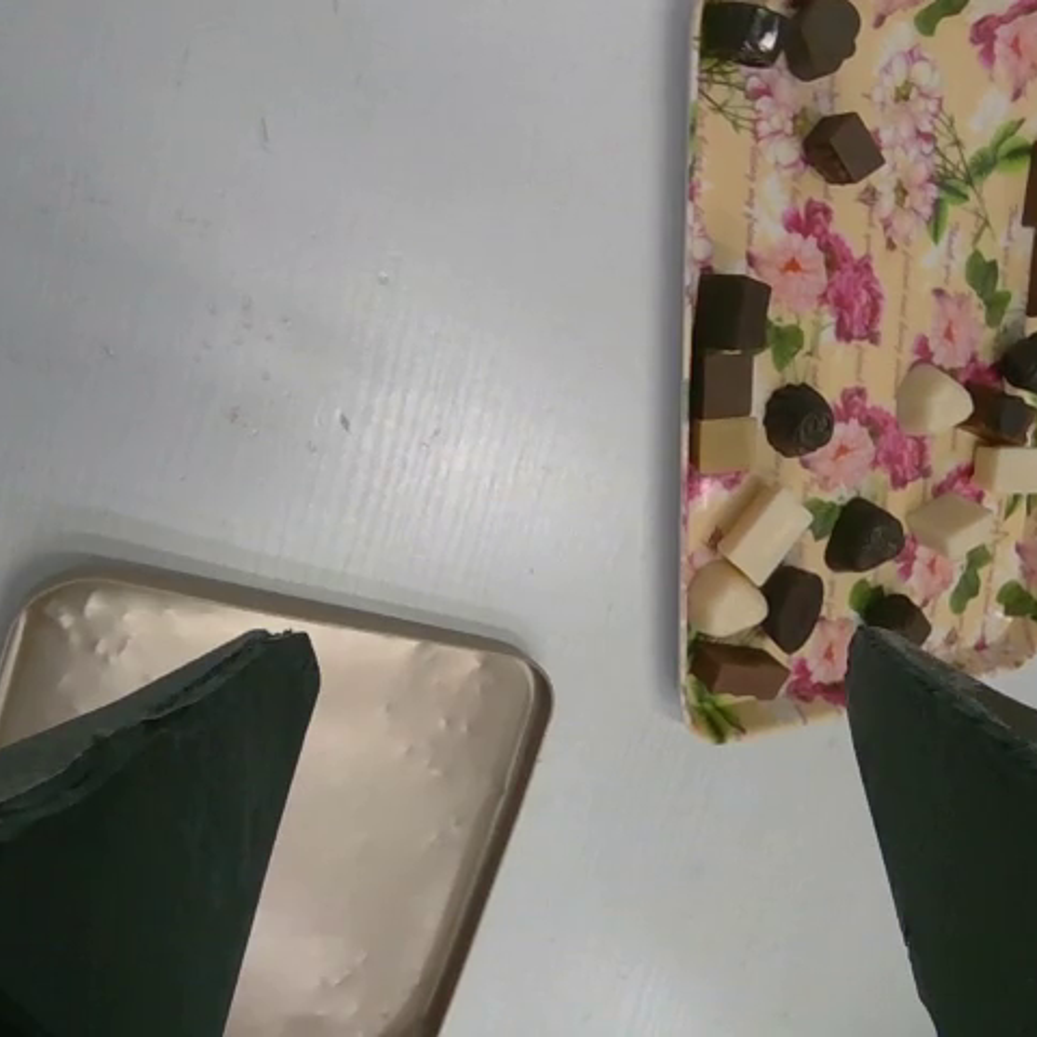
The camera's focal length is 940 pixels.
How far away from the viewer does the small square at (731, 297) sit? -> 33.4 cm
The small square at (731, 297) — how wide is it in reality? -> 2.7 cm
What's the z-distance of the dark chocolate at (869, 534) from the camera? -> 39.4 cm
